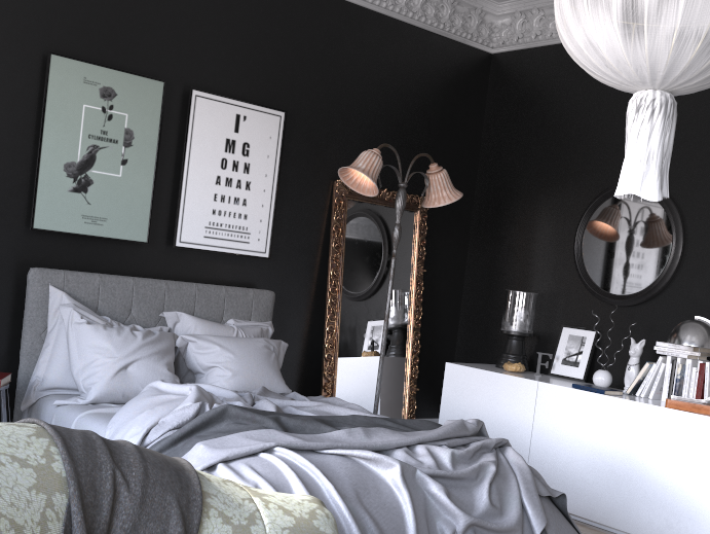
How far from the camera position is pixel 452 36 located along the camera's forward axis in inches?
302

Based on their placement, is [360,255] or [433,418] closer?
[360,255]

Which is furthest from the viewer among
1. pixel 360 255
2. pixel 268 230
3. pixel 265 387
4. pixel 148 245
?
pixel 360 255

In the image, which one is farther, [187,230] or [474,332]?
[474,332]

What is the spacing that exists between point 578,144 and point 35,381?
14.5 feet

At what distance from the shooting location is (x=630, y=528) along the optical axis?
5769 mm

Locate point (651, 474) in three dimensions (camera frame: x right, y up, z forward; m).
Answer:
(1.87, -1.31, 5.70)

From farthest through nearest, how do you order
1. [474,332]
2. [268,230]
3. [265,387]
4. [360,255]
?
[474,332] → [360,255] → [268,230] → [265,387]

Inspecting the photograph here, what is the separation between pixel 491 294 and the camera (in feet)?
25.4

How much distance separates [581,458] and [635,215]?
185cm

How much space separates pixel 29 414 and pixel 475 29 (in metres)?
4.79

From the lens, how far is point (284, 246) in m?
6.76

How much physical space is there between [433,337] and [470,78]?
223 cm

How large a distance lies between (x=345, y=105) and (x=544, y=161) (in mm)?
1700

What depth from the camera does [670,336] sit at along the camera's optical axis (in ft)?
18.7

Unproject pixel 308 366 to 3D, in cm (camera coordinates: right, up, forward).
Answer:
(-36, -77, 698)

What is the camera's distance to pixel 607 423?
598 centimetres

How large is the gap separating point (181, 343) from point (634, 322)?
328cm

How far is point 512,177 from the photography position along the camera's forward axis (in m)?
7.70

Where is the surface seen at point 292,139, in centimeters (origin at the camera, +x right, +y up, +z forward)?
(-46, 93, 674)

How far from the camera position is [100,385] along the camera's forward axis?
16.6 ft

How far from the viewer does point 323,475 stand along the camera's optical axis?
12.2 ft

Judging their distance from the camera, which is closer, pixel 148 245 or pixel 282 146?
pixel 148 245
